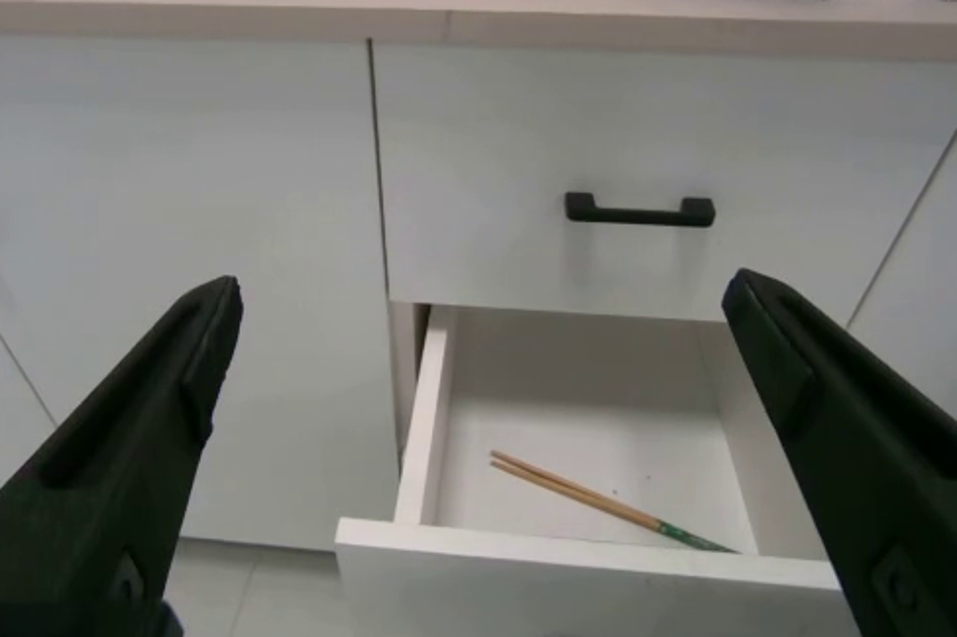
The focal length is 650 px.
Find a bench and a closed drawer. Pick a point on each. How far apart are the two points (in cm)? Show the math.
Bench: at (207, 2), depth ≈ 38.6 cm
Closed drawer: at (484, 150), depth ≈ 44.8 cm
Difference across the image ≈ 18.5 cm
Depth difference = 44.8 - 38.6 = 6.2 cm
Distance = √(difference across the image² + depth difference²) = √(18.5² + 6.2²) = 19.5 cm
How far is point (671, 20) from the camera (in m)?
0.37
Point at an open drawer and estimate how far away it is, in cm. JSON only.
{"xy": [582, 555], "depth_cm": 38.7}
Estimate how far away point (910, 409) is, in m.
0.09
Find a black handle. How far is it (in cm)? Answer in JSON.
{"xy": [641, 213], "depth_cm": 44.7}
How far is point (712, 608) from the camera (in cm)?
40.0
